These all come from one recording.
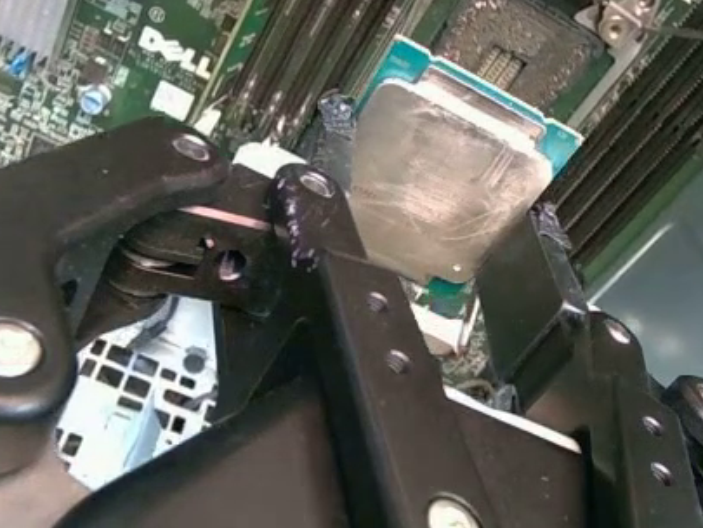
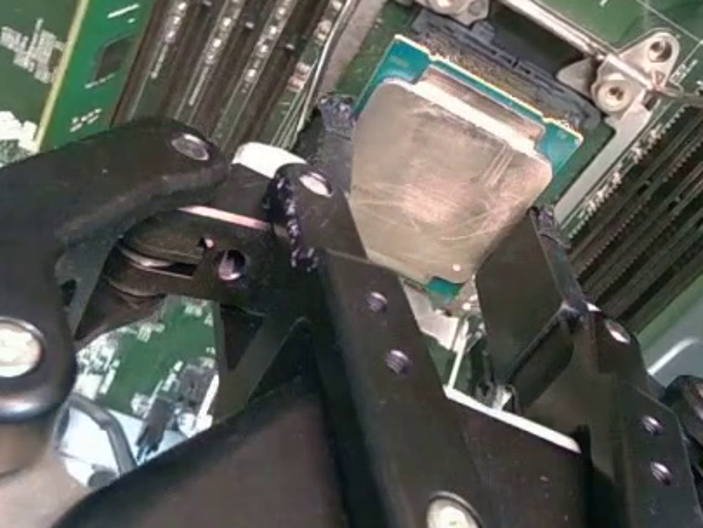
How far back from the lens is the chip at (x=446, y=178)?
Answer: approx. 5.6 in
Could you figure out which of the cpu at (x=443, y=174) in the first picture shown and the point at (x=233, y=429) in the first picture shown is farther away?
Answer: the cpu at (x=443, y=174) in the first picture shown
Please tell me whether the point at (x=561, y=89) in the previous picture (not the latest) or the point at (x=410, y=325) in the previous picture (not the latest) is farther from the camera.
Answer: the point at (x=561, y=89) in the previous picture (not the latest)
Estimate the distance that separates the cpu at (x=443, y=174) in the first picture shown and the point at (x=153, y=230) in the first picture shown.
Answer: approx. 2.6 in
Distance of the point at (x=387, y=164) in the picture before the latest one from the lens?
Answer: approx. 5.6 in
